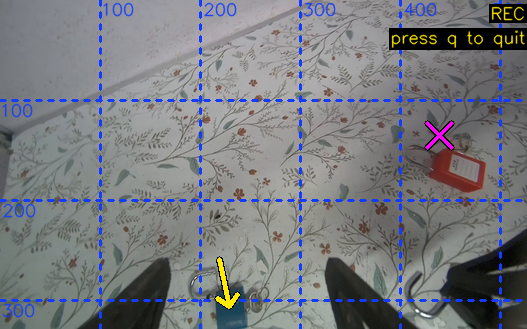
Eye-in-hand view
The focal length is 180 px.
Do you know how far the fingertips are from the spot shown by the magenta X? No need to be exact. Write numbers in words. three hundred fifty-five millimetres
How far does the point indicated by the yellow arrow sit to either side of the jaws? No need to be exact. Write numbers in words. left nineteen millimetres
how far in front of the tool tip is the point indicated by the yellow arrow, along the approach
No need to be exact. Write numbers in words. sixty-two millimetres
